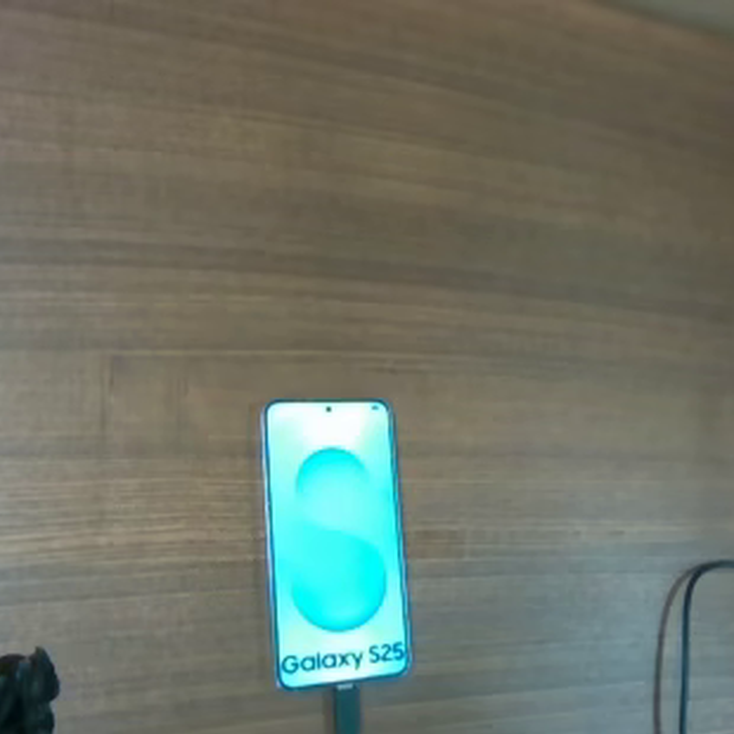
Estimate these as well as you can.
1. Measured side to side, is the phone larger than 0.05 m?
Yes
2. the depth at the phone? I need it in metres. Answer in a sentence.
The phone has a depth from the camera of 0.388 m.
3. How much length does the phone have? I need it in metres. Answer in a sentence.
In real life, the phone is about 0.144 m long.
